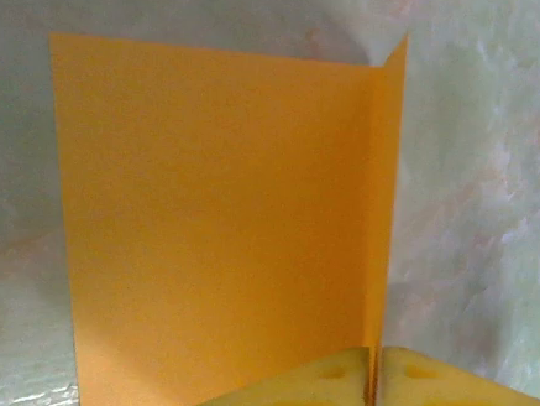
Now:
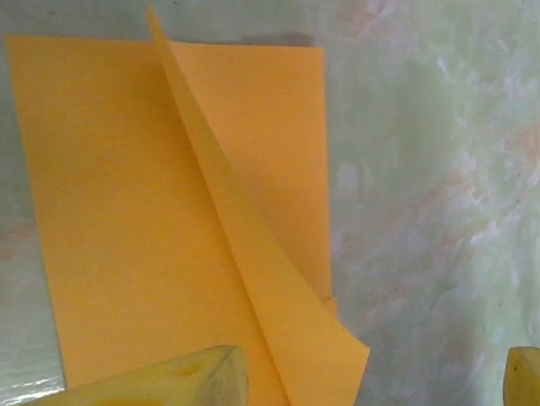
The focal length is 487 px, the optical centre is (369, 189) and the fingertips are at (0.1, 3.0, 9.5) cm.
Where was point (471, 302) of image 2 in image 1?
[499, 304]
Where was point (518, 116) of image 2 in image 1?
out of view
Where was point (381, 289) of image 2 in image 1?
[414, 293]
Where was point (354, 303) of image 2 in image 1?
[387, 310]
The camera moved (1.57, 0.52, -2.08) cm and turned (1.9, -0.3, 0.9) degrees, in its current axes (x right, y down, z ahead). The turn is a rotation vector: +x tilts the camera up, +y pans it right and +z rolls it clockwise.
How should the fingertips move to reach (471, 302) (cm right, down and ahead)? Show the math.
In image 1: (499, 304)
Lens distortion: small
Without the rotation = (499, 304) rotated by (-1.9, 0.3, -0.9) degrees = (505, 319)
Shift in x = 505 - 471 = 34 px
Pixels from centre = 505 - 369 = 136 px
Depth = (focal length * move right - pixels from centre * move ahead) / shift = (487 * 1.57 - 136 * (-2.08)) / 34 = (764.59 - (-282.88)) / 34 = 1047.47 / 34 = 30.8 cm
Right of the camera = (x - centre x) * depth / focal length = (471 - 369) * 30.8 / 487 = 6.5 cm
Down from the camera = (y - centre y) * depth / focal length = (302 - 189) * 30.8 / 487 = 7.1 cm
Offset = (right, down, depth) - fingertips = (6.5, 7.1, 30.8) - (0.1, 3.0, 9.5) = (6.4, 4.1, 21.3) cm
Is that point where the fingertips would close? no
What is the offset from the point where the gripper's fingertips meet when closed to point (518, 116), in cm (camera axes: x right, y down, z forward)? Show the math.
In image 1: out of view, so can't triangulate
Depth ≈ 32.7 cm
Right of the camera = (x - centre x) * depth / focal length = (518 - 369) * 32.7 / 487 = 10.0 cm
Down from the camera = (y - centre y) * depth / focal length = (116 - 189) * 32.7 / 487 = -4.9 cm
Offset = (right, down, depth) - fingertips = (10.0, -4.9, 32.7) - (0.1, 3.0, 9.5) = (9.9, -7.9, 23.2) cm
Is that point where the fingertips would close? no
